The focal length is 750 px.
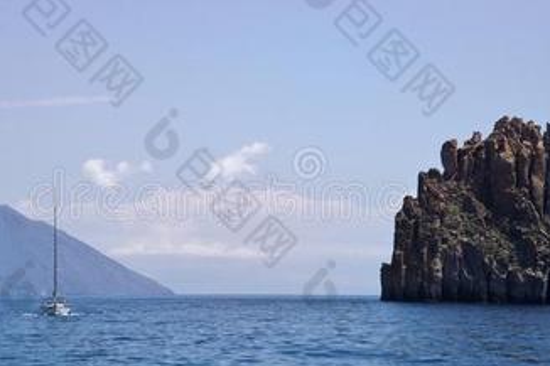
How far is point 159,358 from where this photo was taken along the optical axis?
1897 inches

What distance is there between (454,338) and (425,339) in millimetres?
3129

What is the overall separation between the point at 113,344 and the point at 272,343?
42.7ft

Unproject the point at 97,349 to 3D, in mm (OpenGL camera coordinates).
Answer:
(-13409, -12608, -55371)

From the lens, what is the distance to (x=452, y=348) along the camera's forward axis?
52.8 meters

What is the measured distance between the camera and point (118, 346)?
58866 mm

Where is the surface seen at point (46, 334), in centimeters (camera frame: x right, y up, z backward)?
(-2291, -1527, -7331)

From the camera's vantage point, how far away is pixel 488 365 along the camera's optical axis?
4277cm

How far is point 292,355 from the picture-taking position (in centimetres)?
4947

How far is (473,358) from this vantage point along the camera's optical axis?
1824 inches

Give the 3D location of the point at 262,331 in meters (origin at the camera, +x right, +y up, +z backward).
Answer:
(-1.40, -15.50, -77.92)

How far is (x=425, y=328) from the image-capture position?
7602 cm

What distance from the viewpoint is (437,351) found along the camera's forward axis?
1970 inches

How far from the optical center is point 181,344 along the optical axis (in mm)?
60133

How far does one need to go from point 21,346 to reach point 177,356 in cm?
1673
